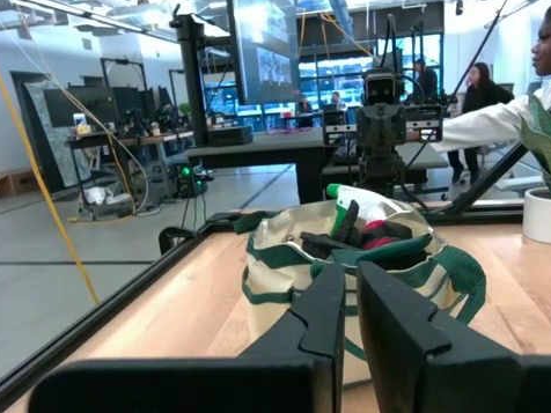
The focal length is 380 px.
**Question:** Tell me the distance from the viewpoint to the surface at (534, 319).
**Answer:** ~389 millimeters

**Question:** depth of the surface at (193, 45)
**Answer:** ~1147 millimeters

**Question:** Estimate the distance from the camera to the surface at (49, 267).
**Answer:** ~3163 millimeters

**Question:** From the camera, how far is the surface at (180, 316)?
**Answer:** ~502 millimeters

**Question:** I'm trying to tell which is farther from the camera, the surface at (178, 201) or the surface at (430, 128).
**Answer:** the surface at (178, 201)

**Question:** Distance of the surface at (81, 303) from camera < 3400 millimeters?
**Answer:** yep

**Question:** I want to know how far the surface at (81, 303) is from the surface at (193, 45).
**Answer:** ~1982 millimeters

